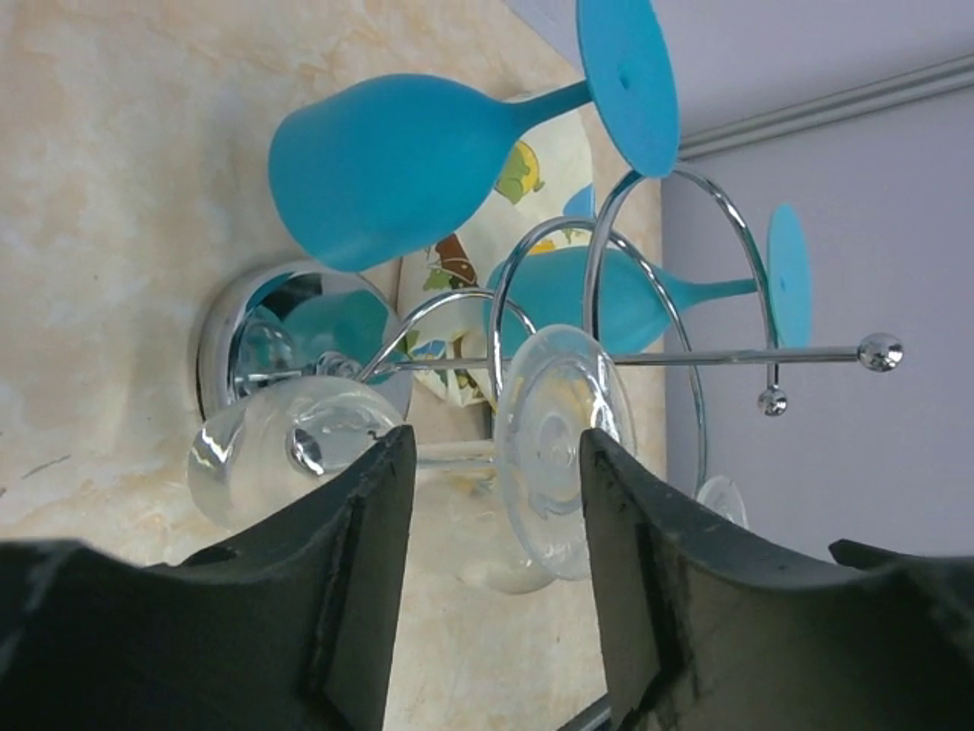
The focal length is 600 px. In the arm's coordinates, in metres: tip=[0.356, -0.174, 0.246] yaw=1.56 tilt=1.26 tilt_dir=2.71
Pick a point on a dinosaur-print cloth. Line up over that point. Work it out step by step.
Dinosaur-print cloth: pixel (542, 183)
Going straight down, the gripper lands at: (498, 443)
Error right in the picture ≈ 0.275 m
Error up in the picture ≈ 0.238 m
Picture right, in the arm's axes = (cos(yaw), sin(yaw)) = (cos(1.56), sin(1.56)) = (0.011, 1.000)
Picture up, in the arm's axes = (-sin(yaw), cos(yaw)) = (-1.000, 0.011)
Move = error right × picture right + error up × picture up = 0.275 × (0.011, 1.000) + 0.238 × (-1.000, 0.011) = (-0.235, 0.278) m
New position = tip + move = (0.356, -0.174) + (-0.235, 0.278) = (0.121, 0.104) m
Length of the move = √((-0.235)² + 0.278²) = 0.364 m
Lined up to begin with (within 0.02 m)? 0.364 ≥ 0.02, so no
